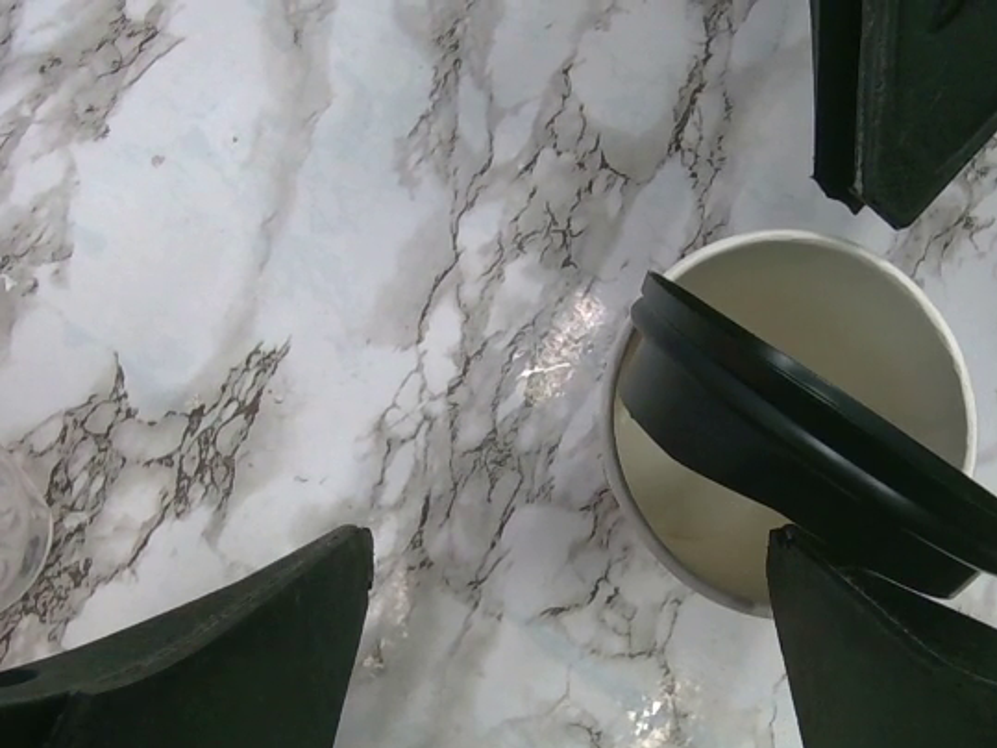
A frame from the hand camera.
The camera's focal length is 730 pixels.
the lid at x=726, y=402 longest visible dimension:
7 centimeters
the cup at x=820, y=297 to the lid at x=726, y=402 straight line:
8 centimeters
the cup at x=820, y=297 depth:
18 centimeters
